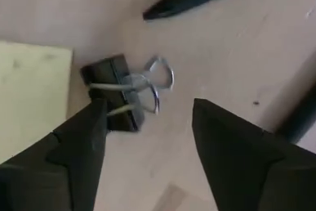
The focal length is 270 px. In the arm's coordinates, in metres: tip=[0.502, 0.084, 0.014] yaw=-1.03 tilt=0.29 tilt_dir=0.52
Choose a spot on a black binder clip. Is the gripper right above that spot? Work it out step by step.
Black binder clip: at (117, 94)
Going straight down, the gripper lands at: (151, 102)
Error right in the picture ≈ -0.015 m
Error up in the picture ≈ 0.006 m
Picture right, in the arm's axes = (cos(yaw), sin(yaw)) = (cos(-1.03), sin(-1.03)) = (0.515, -0.857)
Picture up, in the arm's axes = (-sin(yaw), cos(yaw)) = (0.857, 0.515)
Move = error right × picture right + error up × picture up = -0.015 × (0.515, -0.857) + 0.006 × (0.857, 0.515) = (-0.003, 0.016) m
Goal = tip + move = (0.502, 0.084) + (-0.003, 0.016) = (0.499, 0.100) m
Length of the move = √((-0.003)² + 0.016²) = 0.016 m
Lined up (within 0.02 m)? 0.016 < 0.02, so yes
